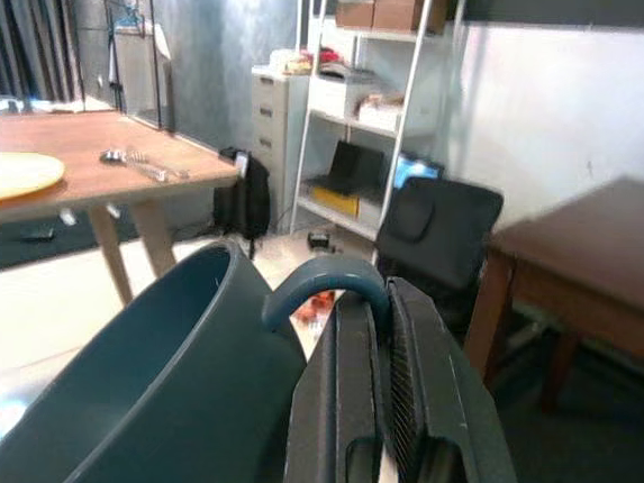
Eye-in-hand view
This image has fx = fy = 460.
- How much greater is the camera distance to the point at x=107, y=255 than to the point at x=164, y=172 (m)? Number only.
= 0.457
- How much greater is the camera distance to the point at x=229, y=431 than to the point at x=405, y=392 (m)? Number only.
= 0.022
- How much greater is the camera distance to the point at x=194, y=184 than to the bowl @ x=159, y=388 (m)? Number only.
= 0.618
- Report the depth value at the point at x=400, y=17. In m, please. Number only.
= 1.491
- What's the distance from my viewpoint to the point at x=416, y=19 (m)? Number only.
= 1.468
- What's the as-the-crow-flies distance from the point at x=405, y=392 to the point at x=164, y=172 (m)? Number only.
= 0.695
